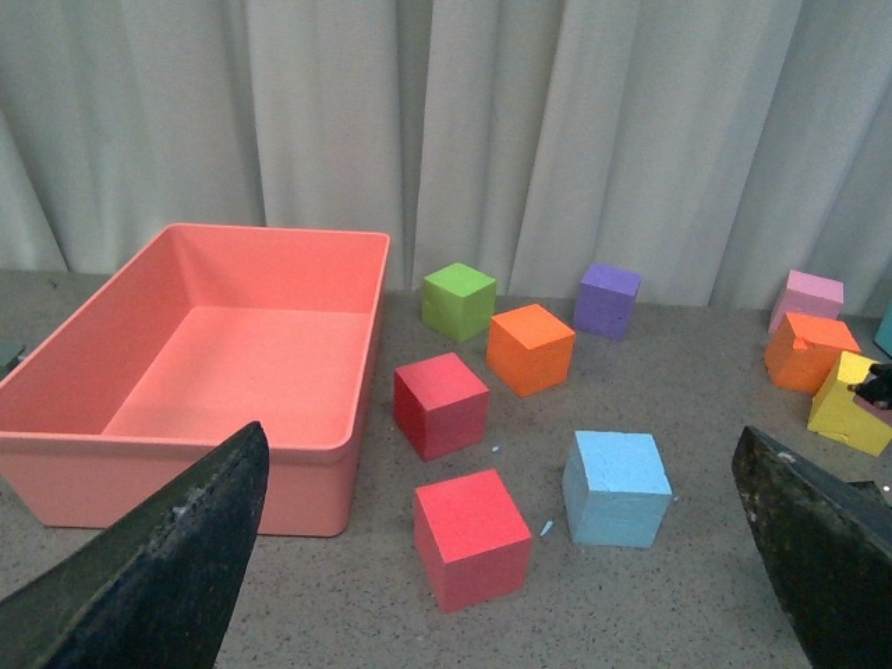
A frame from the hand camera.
**Question:** For someone opposite the camera, to bring the blue block at (618, 494) closer to the pink cube at (471, 533), should I say move it to your right or left?
**Answer:** right

**Question:** Keeping the blue block at (618, 494) visible while masking the pink cube at (471, 533), from which side of the image should a card slide in: left or right?
**Answer:** left

